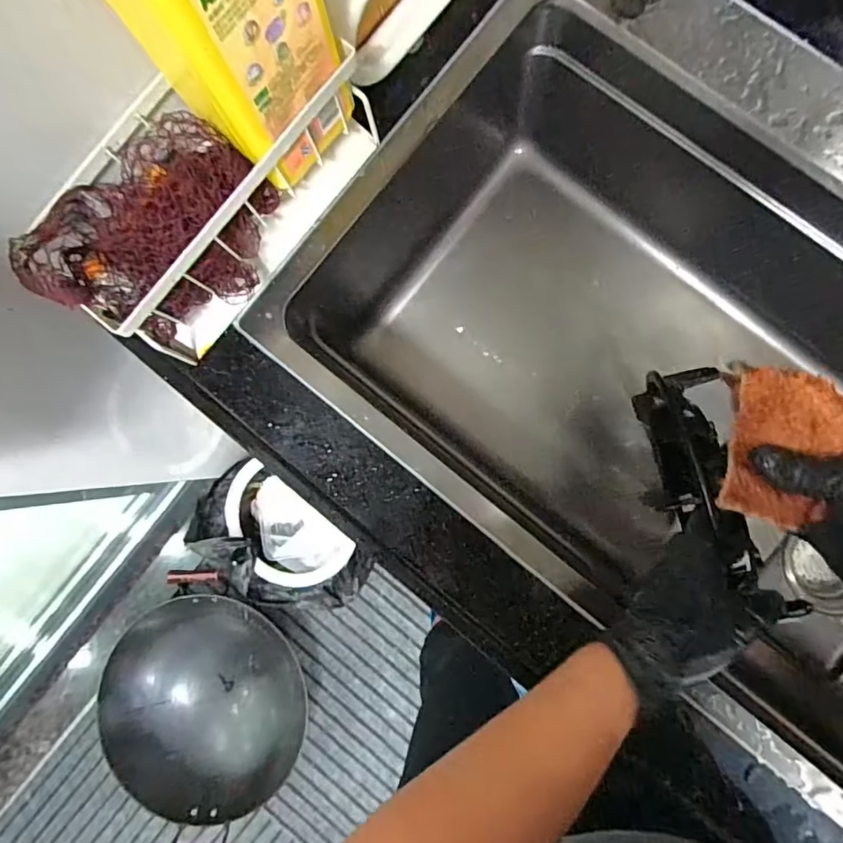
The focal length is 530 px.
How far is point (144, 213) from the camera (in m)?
0.327
